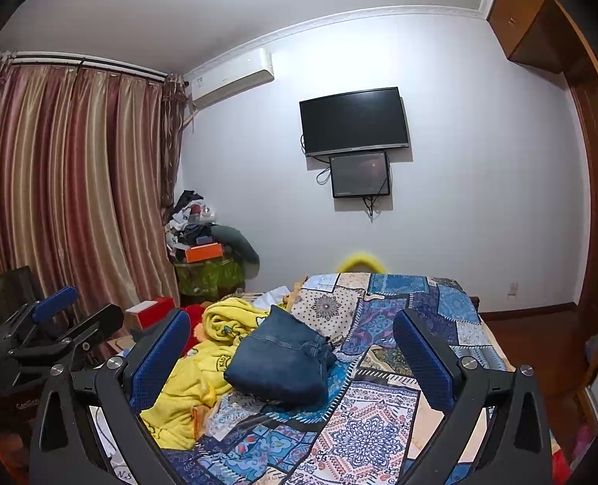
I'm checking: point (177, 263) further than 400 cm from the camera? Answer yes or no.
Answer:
no
